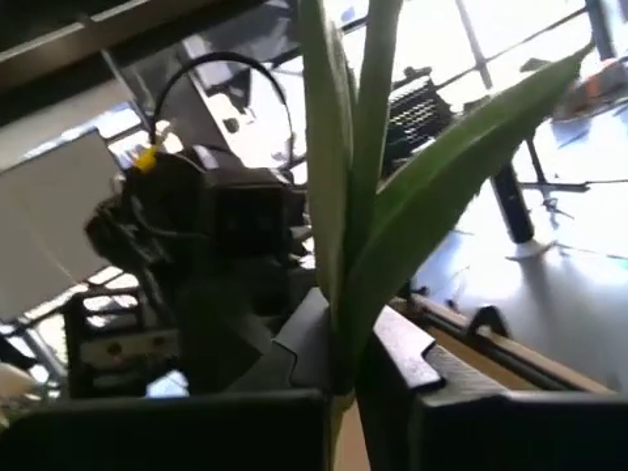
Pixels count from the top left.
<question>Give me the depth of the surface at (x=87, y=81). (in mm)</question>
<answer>3163 millimeters</answer>
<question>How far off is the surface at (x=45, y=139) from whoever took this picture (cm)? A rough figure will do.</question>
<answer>310 centimeters</answer>
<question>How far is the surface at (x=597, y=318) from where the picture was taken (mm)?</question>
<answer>1773 millimeters</answer>
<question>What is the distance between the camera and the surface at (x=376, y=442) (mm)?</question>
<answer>79 millimeters</answer>
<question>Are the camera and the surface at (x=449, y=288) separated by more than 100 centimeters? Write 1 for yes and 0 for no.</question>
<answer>1</answer>
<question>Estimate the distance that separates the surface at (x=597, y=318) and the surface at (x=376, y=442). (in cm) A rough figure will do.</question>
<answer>208 centimeters</answer>
